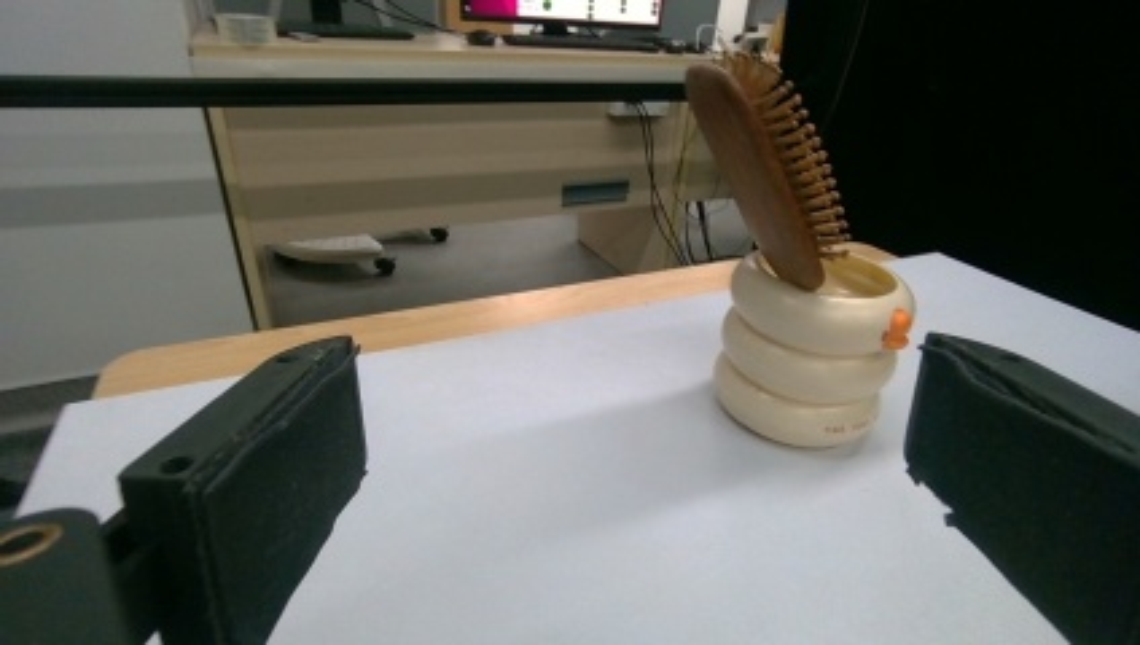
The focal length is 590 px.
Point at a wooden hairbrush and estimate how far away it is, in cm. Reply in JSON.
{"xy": [764, 146], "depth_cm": 25.8}
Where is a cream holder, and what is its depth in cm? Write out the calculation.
Pixel: (813, 342)
Endpoints: (724, 332), (893, 363)
Apparent size = √((893 − 724)² + (363 − 332)²) = 172 px
Real size ≈ 9.4 cm
Depth = focal length × real size ÷ apparent size = 590 × 9.4 ÷ 172 = 32.2 cm
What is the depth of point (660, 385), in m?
0.402
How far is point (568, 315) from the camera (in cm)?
51.5
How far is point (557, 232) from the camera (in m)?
2.384
